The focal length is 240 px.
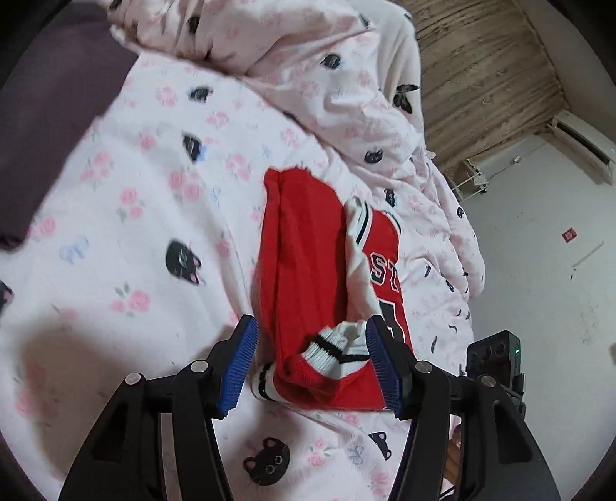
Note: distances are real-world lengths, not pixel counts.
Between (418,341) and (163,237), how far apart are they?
1.032ft

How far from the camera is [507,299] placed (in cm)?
108.7

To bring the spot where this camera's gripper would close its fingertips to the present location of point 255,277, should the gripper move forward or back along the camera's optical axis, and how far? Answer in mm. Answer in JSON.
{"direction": "forward", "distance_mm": 26}

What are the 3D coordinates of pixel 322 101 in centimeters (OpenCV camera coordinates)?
(1.7, -20.1, 25.3)

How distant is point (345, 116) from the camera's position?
10.41 inches

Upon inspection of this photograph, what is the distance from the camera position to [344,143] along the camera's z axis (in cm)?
29.9

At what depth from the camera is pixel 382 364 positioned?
84 mm

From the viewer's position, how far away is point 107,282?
0.083 meters

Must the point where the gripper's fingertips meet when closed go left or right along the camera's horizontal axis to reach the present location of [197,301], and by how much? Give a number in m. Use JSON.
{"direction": "left", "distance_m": 0.059}

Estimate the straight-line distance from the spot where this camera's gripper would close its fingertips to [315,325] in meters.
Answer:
0.020

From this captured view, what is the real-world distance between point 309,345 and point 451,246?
45.2 cm

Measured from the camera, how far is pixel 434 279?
16.02 inches

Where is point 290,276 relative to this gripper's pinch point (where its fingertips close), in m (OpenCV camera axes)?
(-0.012, -0.023, 0.030)

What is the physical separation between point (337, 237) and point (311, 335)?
10.6cm

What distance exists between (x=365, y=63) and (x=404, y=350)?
13.87 inches

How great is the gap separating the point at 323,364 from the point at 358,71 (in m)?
0.339

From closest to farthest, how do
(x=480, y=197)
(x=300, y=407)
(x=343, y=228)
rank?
(x=300, y=407), (x=343, y=228), (x=480, y=197)

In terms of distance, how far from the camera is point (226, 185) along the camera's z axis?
17.7cm

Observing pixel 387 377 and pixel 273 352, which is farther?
pixel 273 352

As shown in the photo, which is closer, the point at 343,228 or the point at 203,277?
the point at 203,277

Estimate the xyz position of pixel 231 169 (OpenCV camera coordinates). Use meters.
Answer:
(-0.069, -0.080, 0.191)

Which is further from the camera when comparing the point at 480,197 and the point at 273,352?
the point at 480,197

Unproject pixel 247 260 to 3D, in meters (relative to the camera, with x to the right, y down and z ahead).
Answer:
(-0.042, 0.001, 0.158)

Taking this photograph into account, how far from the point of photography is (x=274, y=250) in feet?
0.571

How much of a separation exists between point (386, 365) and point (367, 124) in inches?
11.87

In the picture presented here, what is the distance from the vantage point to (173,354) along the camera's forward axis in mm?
92

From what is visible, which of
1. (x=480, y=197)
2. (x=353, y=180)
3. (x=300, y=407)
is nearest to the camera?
(x=300, y=407)
